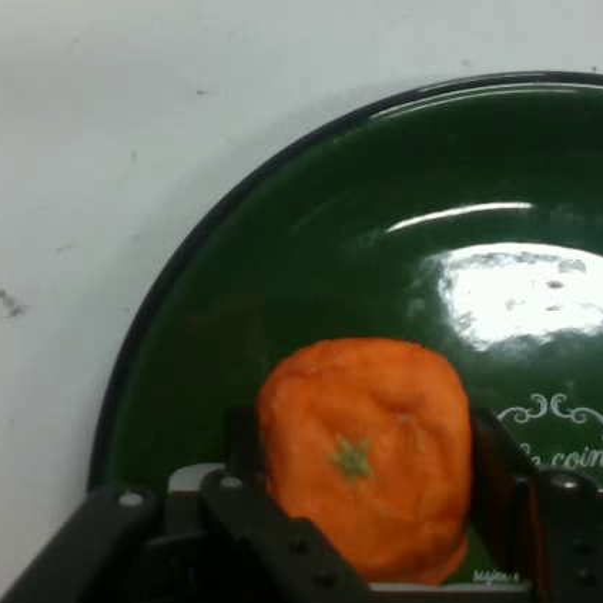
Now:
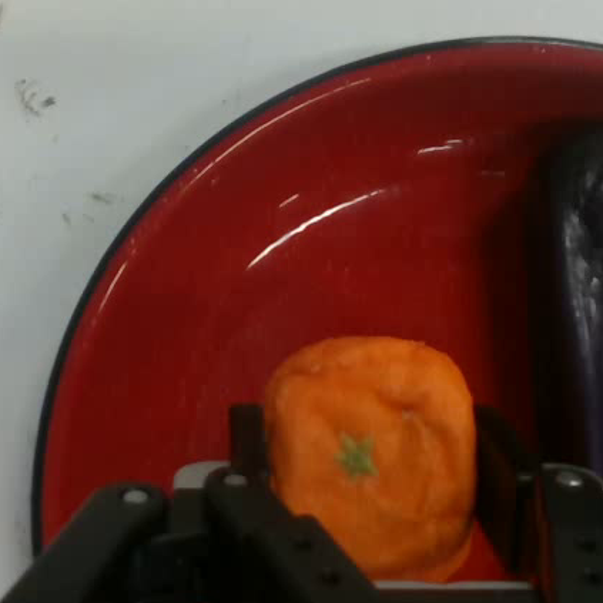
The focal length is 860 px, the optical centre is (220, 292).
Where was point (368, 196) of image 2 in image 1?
out of view
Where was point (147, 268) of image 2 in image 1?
out of view
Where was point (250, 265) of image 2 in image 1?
out of view
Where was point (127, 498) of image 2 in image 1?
on the gripper
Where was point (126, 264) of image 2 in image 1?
out of view
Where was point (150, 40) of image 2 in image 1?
out of view
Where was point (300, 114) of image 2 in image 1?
out of view
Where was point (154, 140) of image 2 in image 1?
out of view
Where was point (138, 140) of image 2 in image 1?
out of view
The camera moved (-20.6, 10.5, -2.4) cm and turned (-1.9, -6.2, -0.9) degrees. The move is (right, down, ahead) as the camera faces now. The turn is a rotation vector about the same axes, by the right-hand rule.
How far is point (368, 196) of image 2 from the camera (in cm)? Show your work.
Match in image 1: out of view, so can't triangulate
Depth by eye ≈ 27.1 cm
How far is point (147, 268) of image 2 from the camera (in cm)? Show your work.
Match in image 1: out of view, so can't triangulate
Depth by eye ≈ 24.4 cm
